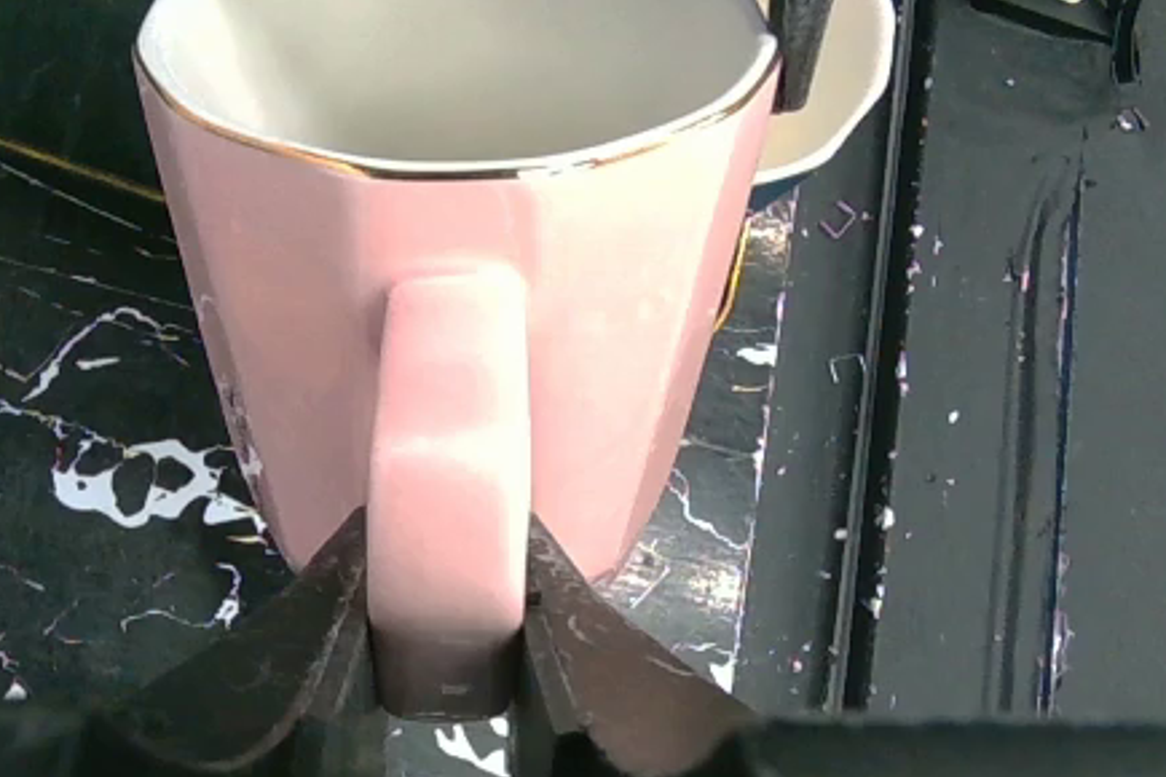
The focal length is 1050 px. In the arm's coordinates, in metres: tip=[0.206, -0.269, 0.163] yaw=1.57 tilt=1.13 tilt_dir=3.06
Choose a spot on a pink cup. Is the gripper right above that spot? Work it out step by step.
Pink cup: pixel (459, 127)
Where the gripper would land: (446, 539)
Gap right in the image ≈ 0.003 m
Gap up in the image ≈ 0.069 m
Image right, in the arm's axes = (cos(yaw), sin(yaw)) = (cos(1.57), sin(1.57)) = (0.001, 1.000)
Image up, in the arm's axes = (-sin(yaw), cos(yaw)) = (-1.000, 0.001)
Move = gap right · image right + gap up · image up = 0.003 · (0.001, 1.000) + 0.069 · (-1.000, 0.001) = (-0.069, 0.003) m
New position = tip + move = (0.206, -0.269) + (-0.069, 0.003) = (0.137, -0.266) m
Distance to move = √((-0.069)² + 0.003²) = 0.069 m
Lined up (within 0.02 m)? 0.069 ≥ 0.02, so no
